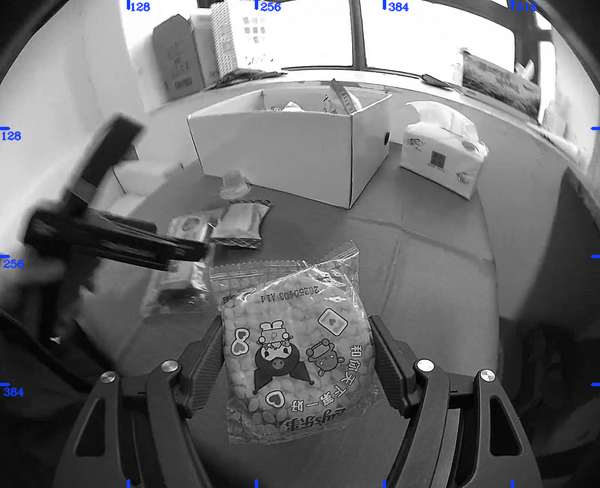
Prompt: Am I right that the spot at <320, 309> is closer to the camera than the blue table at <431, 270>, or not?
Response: yes

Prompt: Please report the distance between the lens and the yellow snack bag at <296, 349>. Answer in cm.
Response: 9.9 cm

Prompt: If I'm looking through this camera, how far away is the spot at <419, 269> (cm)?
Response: 21.0 cm

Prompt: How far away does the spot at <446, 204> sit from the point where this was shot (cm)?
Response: 27.2 cm

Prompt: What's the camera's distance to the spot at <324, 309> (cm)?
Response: 10.9 cm

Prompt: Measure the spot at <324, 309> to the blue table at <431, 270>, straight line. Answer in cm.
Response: 15.9 cm

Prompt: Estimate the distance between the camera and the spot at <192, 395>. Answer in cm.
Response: 6.3 cm

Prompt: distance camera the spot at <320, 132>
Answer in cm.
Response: 21.9 cm

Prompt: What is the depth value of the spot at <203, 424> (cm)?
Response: 13.5 cm

